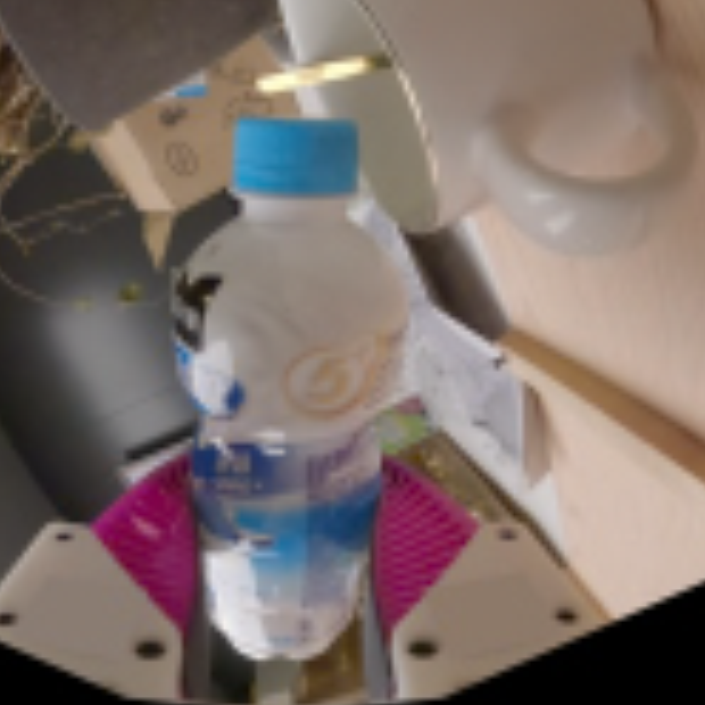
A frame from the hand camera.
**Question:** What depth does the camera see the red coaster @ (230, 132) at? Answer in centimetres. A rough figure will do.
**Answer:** I can't answer that: there isn't a red coaster in the photo.

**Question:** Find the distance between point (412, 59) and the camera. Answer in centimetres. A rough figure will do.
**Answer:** about 8 cm

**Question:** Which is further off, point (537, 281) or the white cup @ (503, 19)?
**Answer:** point (537, 281)

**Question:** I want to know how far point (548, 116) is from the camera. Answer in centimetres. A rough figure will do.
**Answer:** about 9 cm

